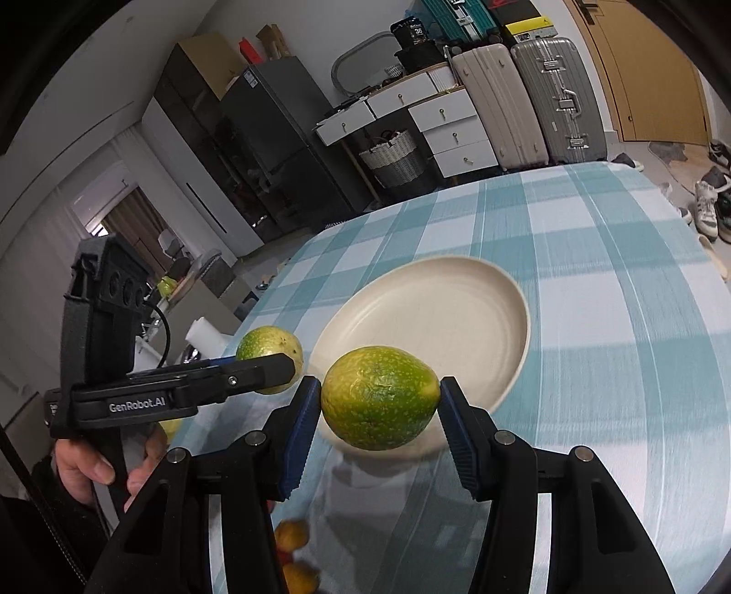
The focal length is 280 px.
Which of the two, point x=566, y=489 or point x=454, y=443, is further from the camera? From the camera's viewpoint, the farther of point x=566, y=489 and point x=454, y=443 is point x=454, y=443.
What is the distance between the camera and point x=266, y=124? In this image, the depth of point x=266, y=124 is roughly 63.3 inches.
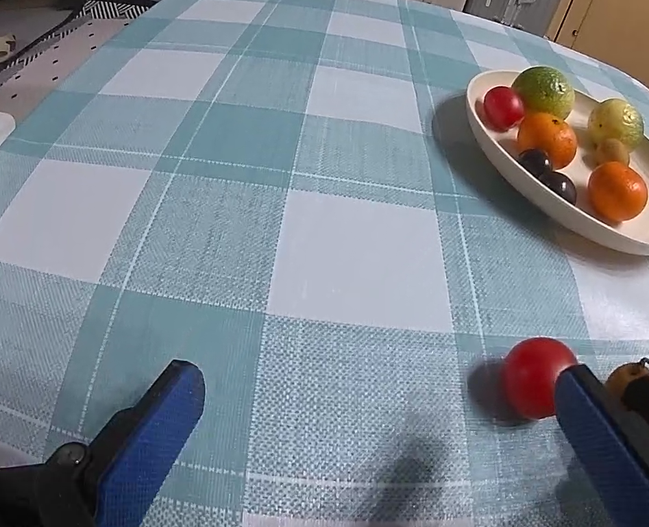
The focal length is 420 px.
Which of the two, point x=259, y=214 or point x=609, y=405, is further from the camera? From the camera's viewpoint, the farther of point x=259, y=214 and point x=609, y=405 is point x=259, y=214.
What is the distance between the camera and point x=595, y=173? In this image, the depth of point x=595, y=173 is roughly 9.9 inches.
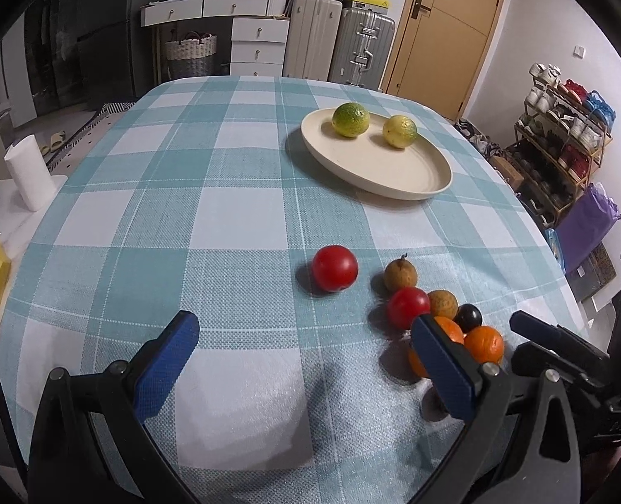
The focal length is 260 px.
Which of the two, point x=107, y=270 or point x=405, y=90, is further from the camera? From the camera's viewpoint, the farther of point x=107, y=270 and point x=405, y=90 is point x=405, y=90.
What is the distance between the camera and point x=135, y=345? In this image, the depth of point x=135, y=345 is roughly 5.7 inches.
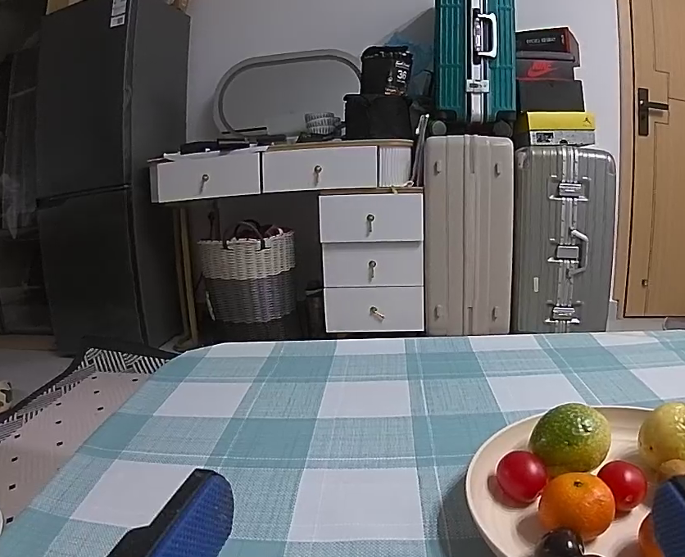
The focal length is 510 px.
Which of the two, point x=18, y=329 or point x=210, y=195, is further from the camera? From the camera's viewpoint, the farther of point x=18, y=329 and point x=210, y=195 is point x=18, y=329.
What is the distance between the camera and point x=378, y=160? In this image, the depth of point x=378, y=160 is roughly 67.3 inches.
